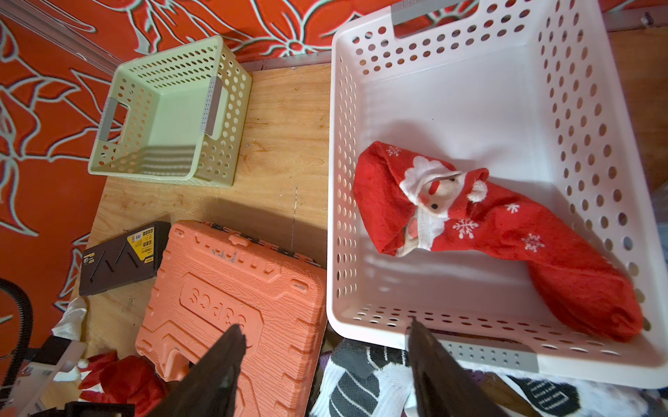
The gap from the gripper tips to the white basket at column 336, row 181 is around 6.2 in.
